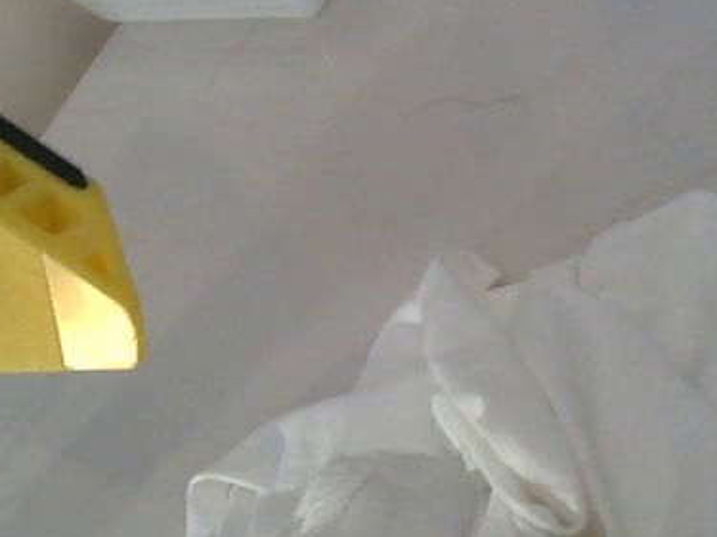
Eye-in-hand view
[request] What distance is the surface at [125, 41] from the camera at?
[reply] 724 mm
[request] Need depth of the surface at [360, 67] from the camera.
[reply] 545 mm
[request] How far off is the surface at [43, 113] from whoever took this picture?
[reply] 764 mm
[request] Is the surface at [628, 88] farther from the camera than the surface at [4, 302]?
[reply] yep
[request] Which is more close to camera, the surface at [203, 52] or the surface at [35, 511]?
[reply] the surface at [35, 511]
